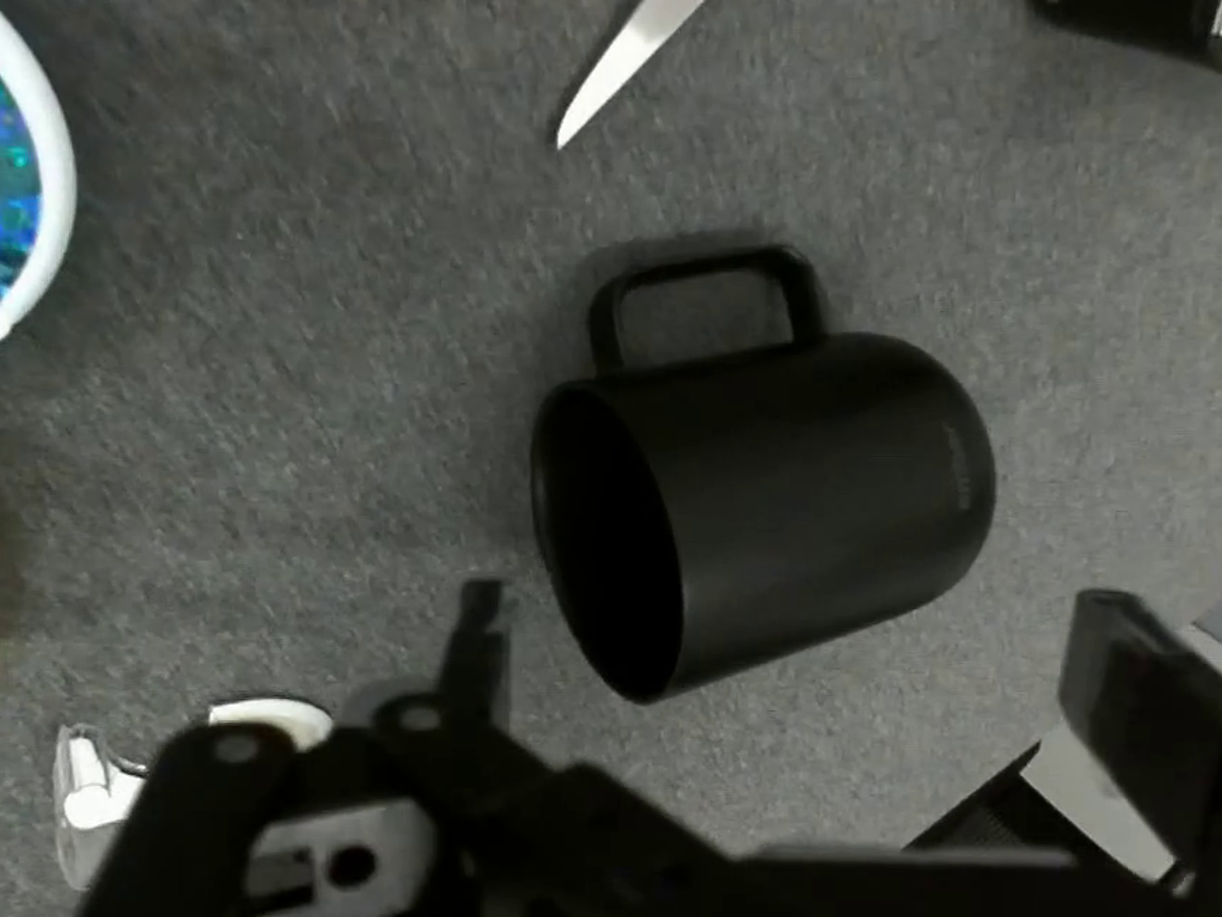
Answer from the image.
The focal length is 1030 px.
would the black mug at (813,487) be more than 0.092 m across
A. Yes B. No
A. Yes
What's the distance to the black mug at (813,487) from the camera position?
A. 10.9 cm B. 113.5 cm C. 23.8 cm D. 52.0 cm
C. 23.8 cm
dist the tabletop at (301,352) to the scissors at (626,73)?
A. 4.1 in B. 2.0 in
A. 4.1 in
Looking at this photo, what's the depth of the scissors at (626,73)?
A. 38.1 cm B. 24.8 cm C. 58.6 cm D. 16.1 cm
B. 24.8 cm
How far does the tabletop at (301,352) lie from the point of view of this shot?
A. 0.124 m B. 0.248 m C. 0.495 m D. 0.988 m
B. 0.248 m
